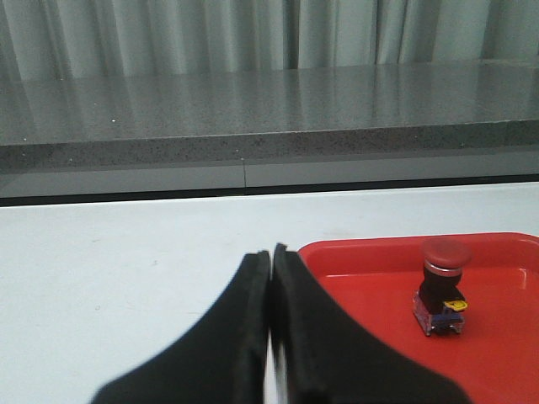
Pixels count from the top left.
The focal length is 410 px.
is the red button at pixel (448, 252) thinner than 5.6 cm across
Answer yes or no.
Yes
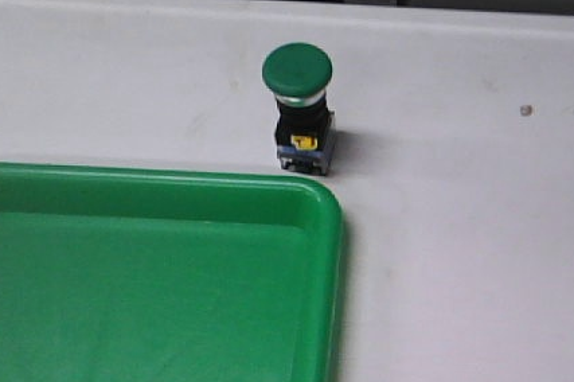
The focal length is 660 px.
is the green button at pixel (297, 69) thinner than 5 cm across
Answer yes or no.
Yes
